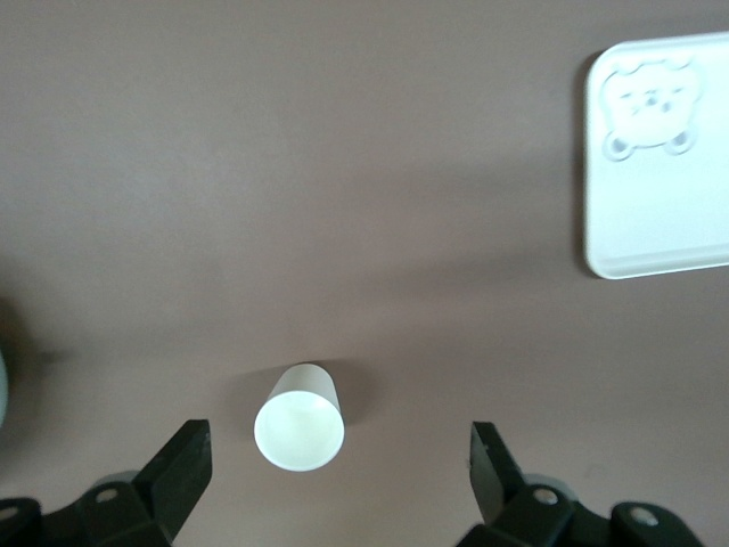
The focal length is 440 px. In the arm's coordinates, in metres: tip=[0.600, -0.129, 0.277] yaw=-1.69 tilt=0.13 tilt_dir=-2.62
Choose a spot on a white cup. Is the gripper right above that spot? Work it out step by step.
White cup: at (300, 417)
Where the gripper would land: (336, 288)
Error right in the picture ~ -0.035 m
Error up in the picture ~ -0.100 m
Picture right, in the arm's axes = (cos(yaw), sin(yaw)) = (cos(-1.69), sin(-1.69)) = (-0.119, -0.993)
Picture up, in the arm's axes = (-sin(yaw), cos(yaw)) = (0.993, -0.119)
Move = error right * picture right + error up * picture up = -0.035 * (-0.119, -0.993) + (-0.100) * (0.993, -0.119) = (-0.095, 0.047) m
New position = tip + move = (0.600, -0.129) + (-0.095, 0.047) = (0.505, -0.082) m
Length of the move = sqrt((-0.095)**2 + 0.047**2) = 0.106 m
Lined up (within 0.02 m)? 0.106 >= 0.02, so no
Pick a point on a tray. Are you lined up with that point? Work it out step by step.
Tray: at (655, 245)
Where the gripper would land: (336, 288)
Error right in the picture ~ 0.328 m
Error up in the picture ~ 0.035 m
Picture right, in the arm's axes = (cos(yaw), sin(yaw)) = (cos(-1.69), sin(-1.69)) = (-0.119, -0.993)
Picture up, in the arm's axes = (-sin(yaw), cos(yaw)) = (0.993, -0.119)
Move = error right * picture right + error up * picture up = 0.328 * (-0.119, -0.993) + 0.035 * (0.993, -0.119) = (-0.004, -0.330) m
New position = tip + move = (0.600, -0.129) + (-0.004, -0.330) = (0.596, -0.459) m
Length of the move = sqrt((-0.004)**2 + (-0.330)**2) = 0.330 m
Lined up (within 0.02 m)? 0.330 >= 0.02, so no
